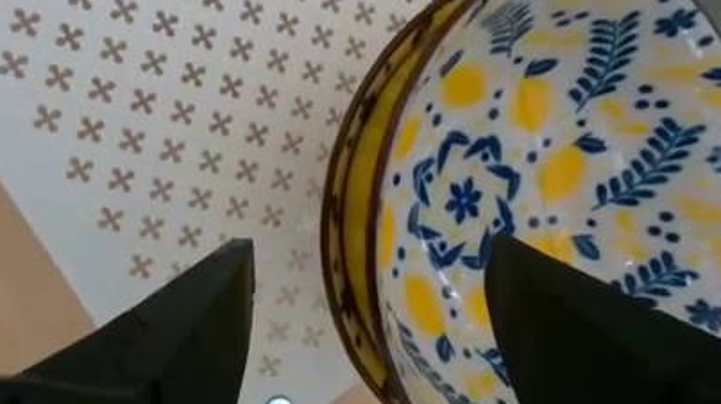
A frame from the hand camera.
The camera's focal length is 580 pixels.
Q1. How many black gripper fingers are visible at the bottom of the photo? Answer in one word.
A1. Two

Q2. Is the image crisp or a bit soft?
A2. A bit soft

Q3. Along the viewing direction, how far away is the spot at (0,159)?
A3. 0.154 m

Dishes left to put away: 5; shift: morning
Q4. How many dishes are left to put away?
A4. 5 dishes

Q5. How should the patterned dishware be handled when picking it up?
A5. Grip it gently by the rim and keep it steady so it doesn't slip or chip.

